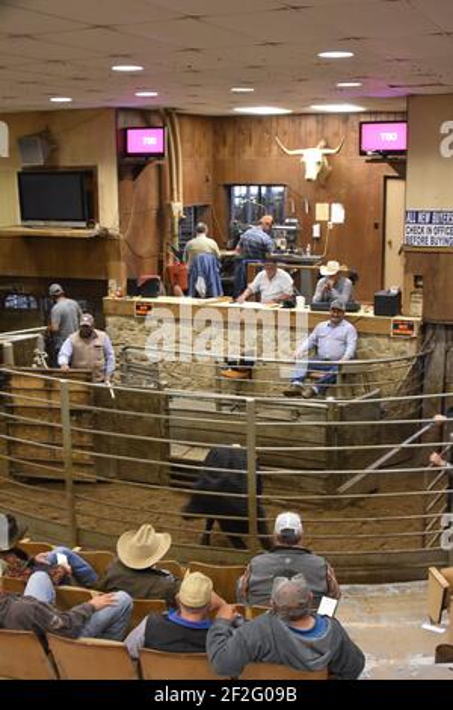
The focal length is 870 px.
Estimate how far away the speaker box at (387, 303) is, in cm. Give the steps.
Endpoints: (373, 304), (401, 304)
Actual span ~ 30.8 cm
Apparent span = 401 - 373 = 28 px
Distance = focal length * actual span / apparent span = 870 * 30.8 / 28 = 957.0 cm
